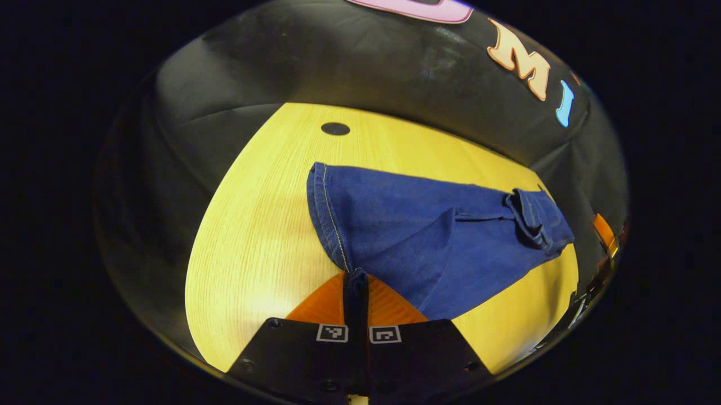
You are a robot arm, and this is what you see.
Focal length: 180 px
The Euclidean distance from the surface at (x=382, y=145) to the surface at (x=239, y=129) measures 372mm.
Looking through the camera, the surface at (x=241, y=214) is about 164mm away.
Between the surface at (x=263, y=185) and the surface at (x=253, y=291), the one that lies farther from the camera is the surface at (x=263, y=185).
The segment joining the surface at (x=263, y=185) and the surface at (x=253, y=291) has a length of 138mm.
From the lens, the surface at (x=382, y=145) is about 316mm away.
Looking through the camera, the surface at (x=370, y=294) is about 106mm away.
